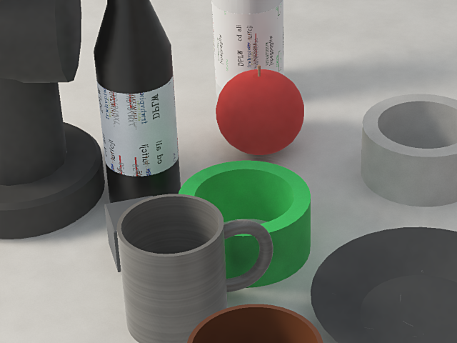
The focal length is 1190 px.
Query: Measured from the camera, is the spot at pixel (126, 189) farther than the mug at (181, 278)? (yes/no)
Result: yes
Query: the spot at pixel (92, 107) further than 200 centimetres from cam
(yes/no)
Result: no
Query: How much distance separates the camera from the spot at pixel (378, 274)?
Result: roughly 88.3 centimetres
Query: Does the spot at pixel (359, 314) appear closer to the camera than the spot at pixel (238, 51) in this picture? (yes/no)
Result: yes
